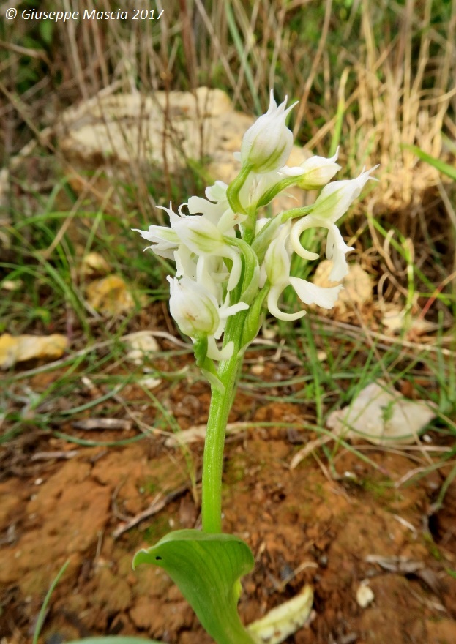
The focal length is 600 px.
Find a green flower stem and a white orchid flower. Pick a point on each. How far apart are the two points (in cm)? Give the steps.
Green flower stem: pixel (219, 443), depth ~ 18.2 cm
White orchid flower: pixel (328, 218), depth ~ 18.1 cm
Difference across the image ~ 7.5 cm
Depth difference = 18.2 - 18.1 = 0.1 cm
Distance = sqrt(difference across the image**2 + depth difference**2) = sqrt(7.5**2 + 0.1**2) = 7.5 cm
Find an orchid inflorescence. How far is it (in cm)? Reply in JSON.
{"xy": [249, 243], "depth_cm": 18.4}
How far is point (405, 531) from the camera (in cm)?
23.0
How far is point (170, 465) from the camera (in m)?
0.259
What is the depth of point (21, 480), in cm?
26.1
